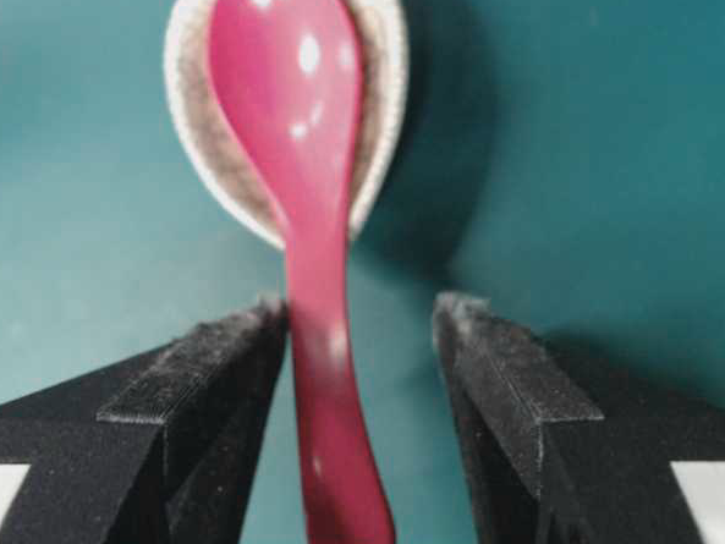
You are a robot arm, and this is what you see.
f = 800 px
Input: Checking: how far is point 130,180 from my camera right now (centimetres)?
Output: 23.8
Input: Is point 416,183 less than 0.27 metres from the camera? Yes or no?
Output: Yes
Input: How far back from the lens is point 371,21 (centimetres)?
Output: 19.4
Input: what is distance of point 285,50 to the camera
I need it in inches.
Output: 7.9
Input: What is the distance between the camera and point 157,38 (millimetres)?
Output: 247
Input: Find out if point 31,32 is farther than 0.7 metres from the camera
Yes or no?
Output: No
